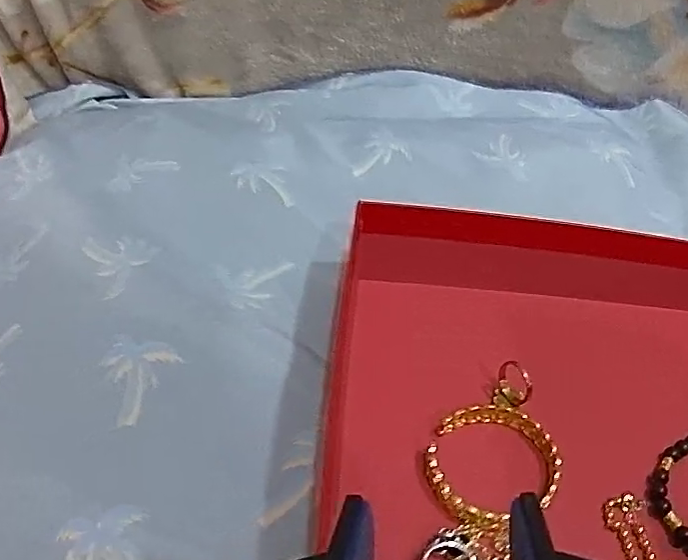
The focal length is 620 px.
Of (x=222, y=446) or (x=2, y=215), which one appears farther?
(x=2, y=215)

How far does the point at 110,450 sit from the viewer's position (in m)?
0.241

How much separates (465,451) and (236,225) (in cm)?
19.0

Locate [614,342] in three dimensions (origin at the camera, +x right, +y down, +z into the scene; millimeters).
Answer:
(143, 31, 303)

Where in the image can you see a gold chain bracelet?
(497, 461)

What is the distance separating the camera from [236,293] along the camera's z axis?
1.043 ft

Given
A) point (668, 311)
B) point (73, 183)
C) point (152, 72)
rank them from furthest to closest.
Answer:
point (152, 72) → point (73, 183) → point (668, 311)

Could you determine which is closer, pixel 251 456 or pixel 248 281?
pixel 251 456

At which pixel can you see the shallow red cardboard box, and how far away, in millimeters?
(647, 340), 305 millimeters

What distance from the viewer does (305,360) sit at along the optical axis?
0.941ft

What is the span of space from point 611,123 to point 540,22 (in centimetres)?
10.3

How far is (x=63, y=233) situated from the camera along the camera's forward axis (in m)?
0.349

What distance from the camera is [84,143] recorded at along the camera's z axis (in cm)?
41.6

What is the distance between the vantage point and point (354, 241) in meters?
0.286

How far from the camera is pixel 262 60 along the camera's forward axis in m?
0.498

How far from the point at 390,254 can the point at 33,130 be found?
303mm

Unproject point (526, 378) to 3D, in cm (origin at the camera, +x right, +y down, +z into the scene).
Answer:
(8.4, 4.5, 27.2)

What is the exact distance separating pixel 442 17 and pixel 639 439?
1.169ft

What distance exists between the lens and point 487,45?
472 mm
